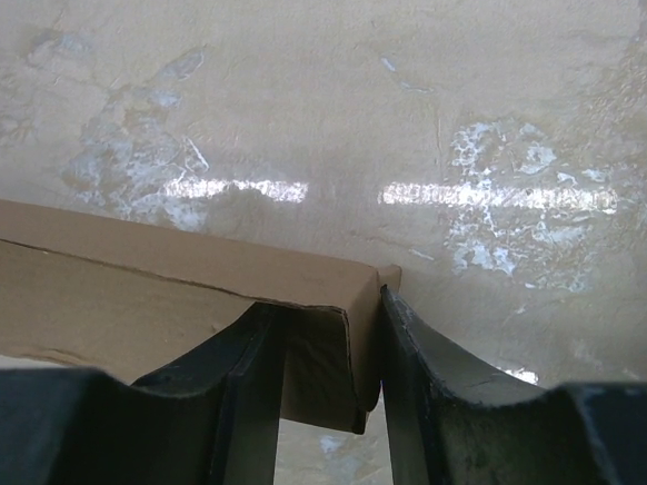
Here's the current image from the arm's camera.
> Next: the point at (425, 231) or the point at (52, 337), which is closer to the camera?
The point at (52, 337)
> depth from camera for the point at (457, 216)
0.216 metres
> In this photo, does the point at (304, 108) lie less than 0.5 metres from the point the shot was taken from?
Yes
